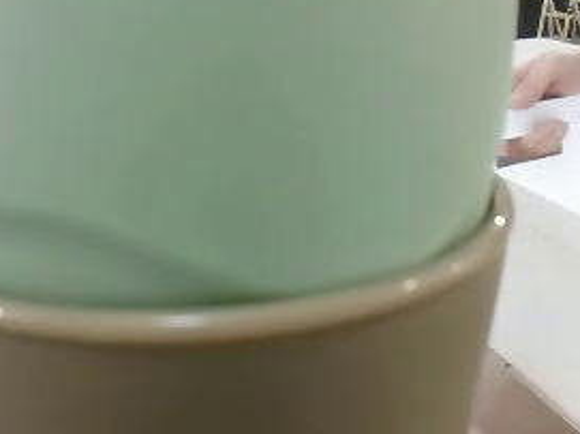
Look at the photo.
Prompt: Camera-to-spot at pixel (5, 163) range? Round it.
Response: 6 cm

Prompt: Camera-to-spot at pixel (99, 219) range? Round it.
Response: 6 cm

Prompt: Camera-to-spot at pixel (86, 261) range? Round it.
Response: 6 cm

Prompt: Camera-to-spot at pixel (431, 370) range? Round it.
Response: 7 cm

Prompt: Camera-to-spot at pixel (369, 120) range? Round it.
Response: 6 cm

